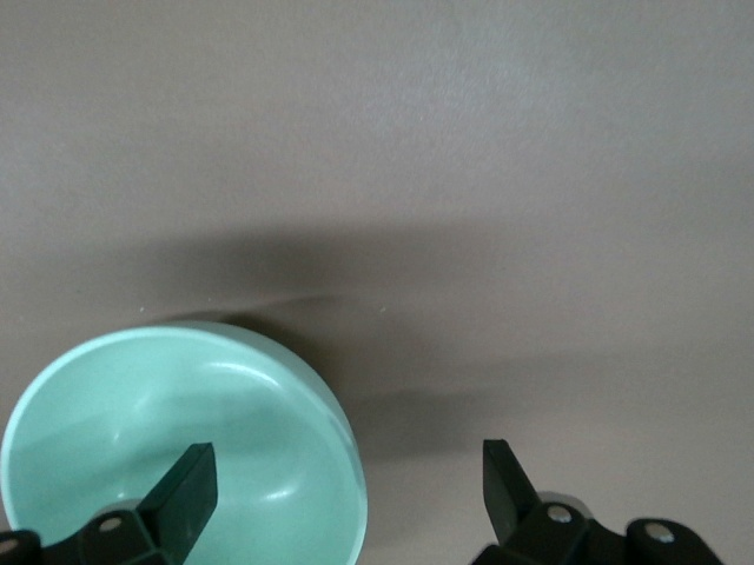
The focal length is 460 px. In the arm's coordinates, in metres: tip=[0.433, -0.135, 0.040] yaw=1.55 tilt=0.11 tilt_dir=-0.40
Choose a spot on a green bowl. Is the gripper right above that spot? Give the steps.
Green bowl: at (108, 417)
Spot straight below the gripper: (350, 443)
Offset right in the image ~ -0.104 m
Offset up in the image ~ 0.000 m
Image right, in the arm's axes = (cos(yaw), sin(yaw)) = (cos(1.55), sin(1.55)) = (0.021, 1.000)
Image up, in the arm's axes = (-sin(yaw), cos(yaw)) = (-1.000, 0.021)
Move = offset right * image right + offset up * image up = -0.104 * (0.021, 1.000) + 0.000 * (-1.000, 0.021) = (-0.002, -0.104) m
Goal = tip + move = (0.433, -0.135) + (-0.002, -0.104) = (0.431, -0.239) m
Length of the move = sqrt((-0.002)**2 + (-0.104)**2) = 0.104 m
Lined up (within 0.02 m)? 0.104 >= 0.02, so no
